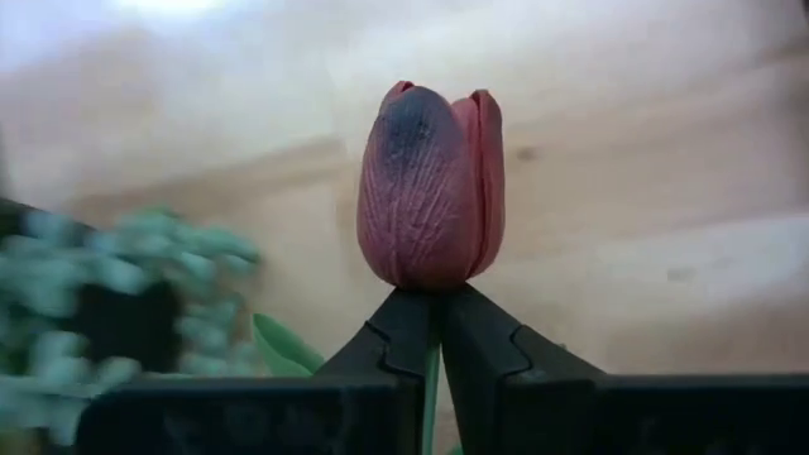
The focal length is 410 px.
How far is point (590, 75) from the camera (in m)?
0.13
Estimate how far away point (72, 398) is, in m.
0.10
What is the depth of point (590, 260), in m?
0.13
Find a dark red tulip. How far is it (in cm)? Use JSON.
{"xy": [431, 212], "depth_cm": 8.9}
